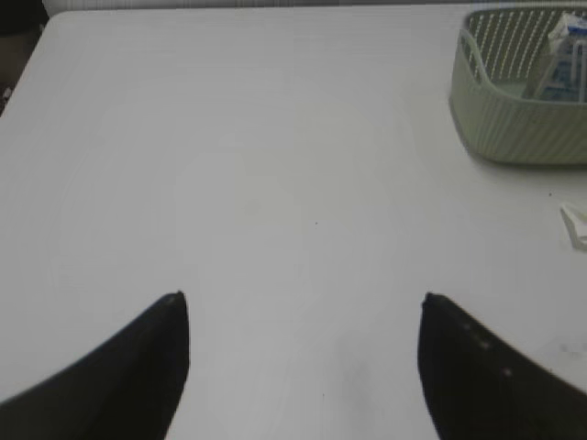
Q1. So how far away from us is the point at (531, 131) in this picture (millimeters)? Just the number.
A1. 420

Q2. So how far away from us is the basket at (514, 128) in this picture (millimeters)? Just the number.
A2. 429

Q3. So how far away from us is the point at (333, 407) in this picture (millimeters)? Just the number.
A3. 327

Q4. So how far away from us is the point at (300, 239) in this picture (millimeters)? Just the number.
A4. 418

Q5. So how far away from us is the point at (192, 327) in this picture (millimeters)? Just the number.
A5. 362

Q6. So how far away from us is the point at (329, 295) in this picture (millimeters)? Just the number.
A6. 382

